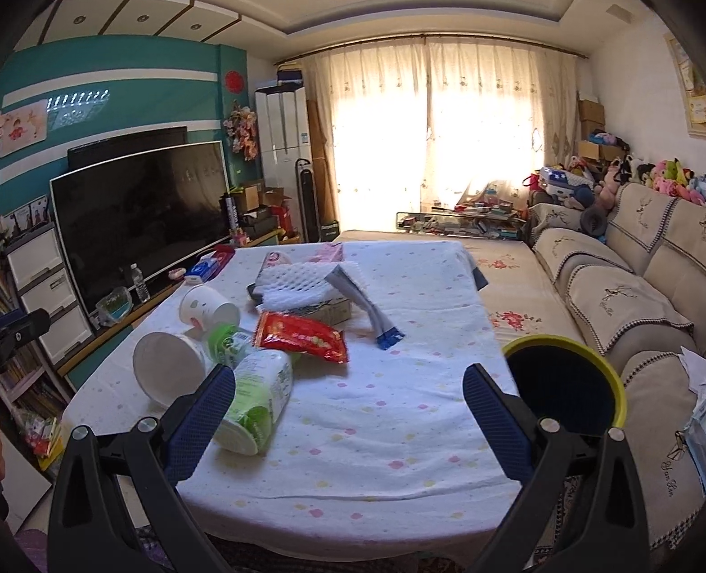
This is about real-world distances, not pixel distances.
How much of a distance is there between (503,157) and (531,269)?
4.456 ft

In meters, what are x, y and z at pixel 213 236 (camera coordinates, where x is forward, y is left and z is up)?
(2.029, 1.127, 0.413)

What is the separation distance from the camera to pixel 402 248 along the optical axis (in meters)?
0.589

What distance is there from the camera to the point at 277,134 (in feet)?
7.886

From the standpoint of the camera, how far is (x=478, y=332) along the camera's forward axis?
0.338 metres

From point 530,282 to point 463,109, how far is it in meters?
1.881

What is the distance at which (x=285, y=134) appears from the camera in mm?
2430

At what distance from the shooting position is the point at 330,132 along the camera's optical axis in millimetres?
2743

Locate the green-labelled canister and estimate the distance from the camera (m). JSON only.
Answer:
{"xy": [257, 400], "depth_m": 0.208}

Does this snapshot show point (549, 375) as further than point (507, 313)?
No

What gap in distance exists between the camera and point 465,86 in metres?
2.066

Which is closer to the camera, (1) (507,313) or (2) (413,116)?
(1) (507,313)

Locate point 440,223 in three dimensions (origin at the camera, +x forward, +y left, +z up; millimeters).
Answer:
(2547, -845, 610)

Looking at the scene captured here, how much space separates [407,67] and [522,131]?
1.332 m

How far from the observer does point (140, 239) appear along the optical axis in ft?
4.608

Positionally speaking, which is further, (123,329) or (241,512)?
(123,329)

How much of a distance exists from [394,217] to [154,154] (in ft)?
7.881

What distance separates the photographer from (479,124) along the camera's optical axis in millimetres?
2221
